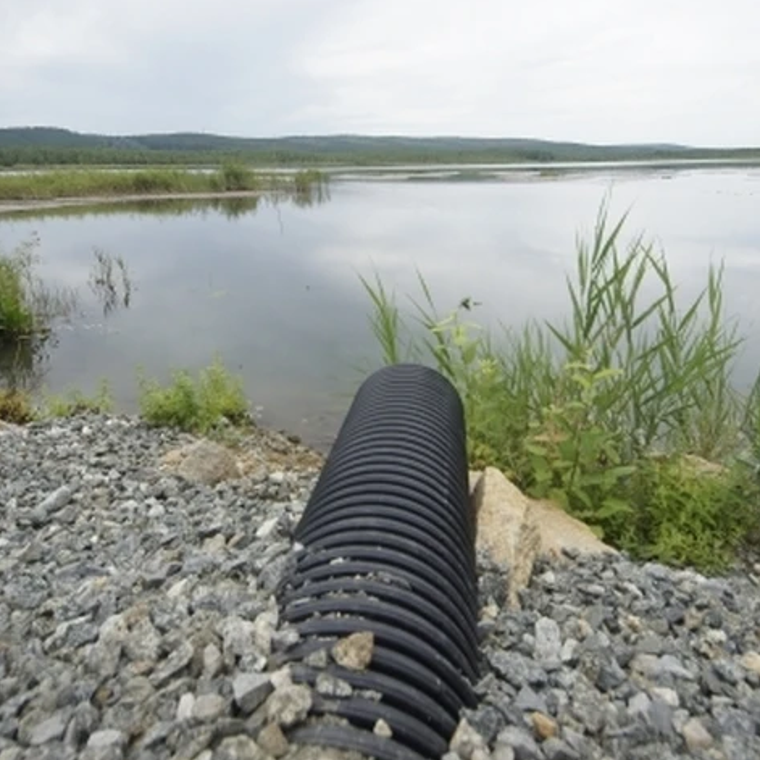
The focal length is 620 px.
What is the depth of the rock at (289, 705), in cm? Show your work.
Endpoints: (265, 704), (312, 704)
Real span ≈ 11.4 cm
Span in pixels = 312 - 265 = 47 px
Depth = focal length × real span / span in pixels = 620 × 11.4 / 47 = 150.4 cm
